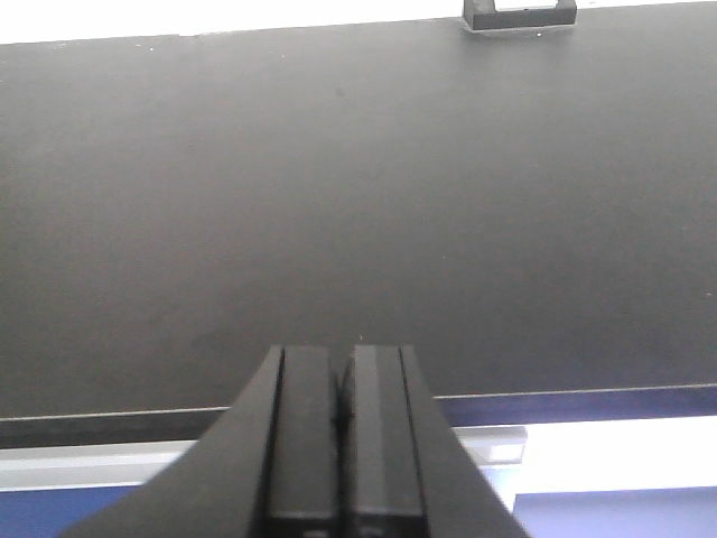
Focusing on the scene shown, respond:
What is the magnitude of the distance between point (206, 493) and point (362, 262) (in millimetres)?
294

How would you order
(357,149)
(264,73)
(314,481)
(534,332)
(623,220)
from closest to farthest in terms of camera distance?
1. (314,481)
2. (534,332)
3. (623,220)
4. (357,149)
5. (264,73)

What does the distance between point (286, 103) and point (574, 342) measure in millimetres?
412

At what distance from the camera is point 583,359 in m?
0.296

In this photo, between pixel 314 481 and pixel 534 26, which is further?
pixel 534 26

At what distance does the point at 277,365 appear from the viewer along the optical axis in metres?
0.108

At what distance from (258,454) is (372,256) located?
0.949 feet

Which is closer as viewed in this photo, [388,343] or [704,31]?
[388,343]

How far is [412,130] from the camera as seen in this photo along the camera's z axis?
1.712 ft

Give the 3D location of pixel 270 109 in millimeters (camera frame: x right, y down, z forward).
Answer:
(-80, -144, 592)

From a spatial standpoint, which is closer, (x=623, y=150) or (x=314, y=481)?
(x=314, y=481)

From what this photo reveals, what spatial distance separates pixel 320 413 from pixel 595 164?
419mm

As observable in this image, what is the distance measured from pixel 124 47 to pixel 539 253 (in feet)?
2.212

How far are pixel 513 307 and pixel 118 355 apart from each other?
0.228m

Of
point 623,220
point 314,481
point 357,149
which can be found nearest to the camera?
point 314,481

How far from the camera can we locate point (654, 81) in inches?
23.11

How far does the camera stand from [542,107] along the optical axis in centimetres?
54.3

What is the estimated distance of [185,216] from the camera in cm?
42.2

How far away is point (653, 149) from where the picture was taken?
1.521ft

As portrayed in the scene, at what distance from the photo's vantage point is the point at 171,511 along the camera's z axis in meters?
0.066

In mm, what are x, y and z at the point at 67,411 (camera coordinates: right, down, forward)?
(-144, 87, 289)

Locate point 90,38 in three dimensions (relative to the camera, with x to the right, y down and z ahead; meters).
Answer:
(-0.377, -0.304, 0.824)

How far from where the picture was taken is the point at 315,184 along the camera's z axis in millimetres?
453
